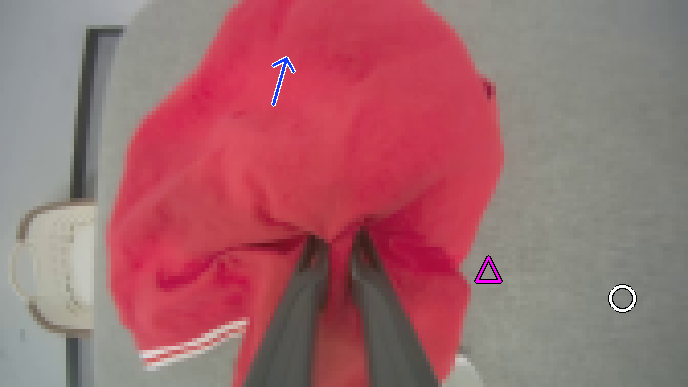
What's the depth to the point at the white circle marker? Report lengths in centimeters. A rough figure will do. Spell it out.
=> Thirteen centimetres.
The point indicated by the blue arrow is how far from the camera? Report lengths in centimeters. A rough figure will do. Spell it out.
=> Thirteen centimetres.
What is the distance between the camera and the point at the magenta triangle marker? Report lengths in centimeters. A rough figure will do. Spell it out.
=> Fourteen centimetres.
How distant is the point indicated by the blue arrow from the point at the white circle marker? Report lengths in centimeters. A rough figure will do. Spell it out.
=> Twenty-one centimetres.
